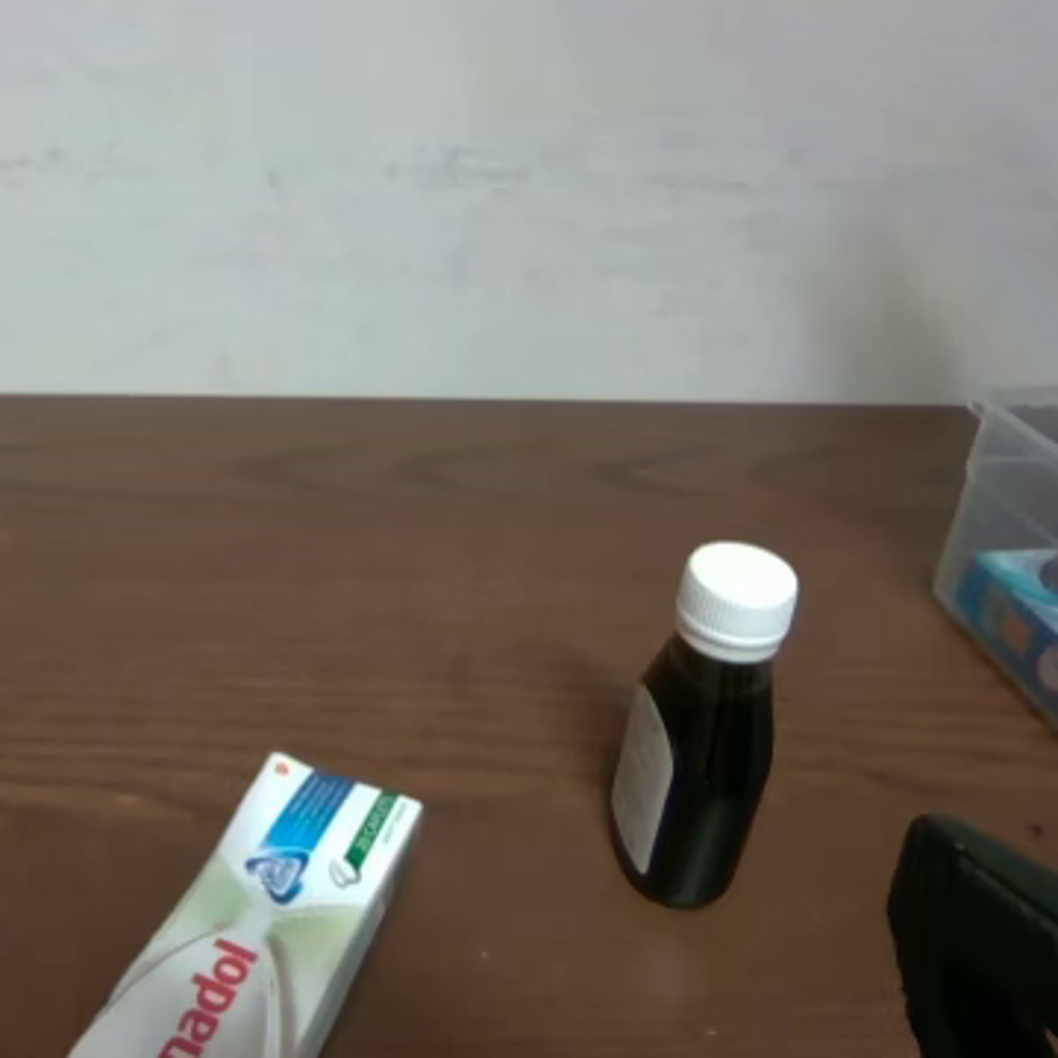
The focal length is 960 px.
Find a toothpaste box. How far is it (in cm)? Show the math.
Position in the image: (230, 988)
Endpoints: (189, 892), (343, 996)
Span in pixels = sqrt((343 - 189)**2 + (996 - 892)**2) = 186 px
True span ~ 4.9 cm
Distance = focal length * true span / span in pixels = 960 * 4.9 / 186 = 25.3 cm
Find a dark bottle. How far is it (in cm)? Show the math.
Position in the image: (695, 750)
Endpoints: (634, 707), (771, 739)
Span in pixels = sqrt((771 - 634)**2 + (739 - 707)**2) = 141 px
True span ~ 3.9 cm
Distance = focal length * true span / span in pixels = 960 * 3.9 / 141 = 26.6 cm
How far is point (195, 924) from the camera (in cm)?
24.7
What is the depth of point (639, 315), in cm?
60.4
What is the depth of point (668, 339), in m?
0.613
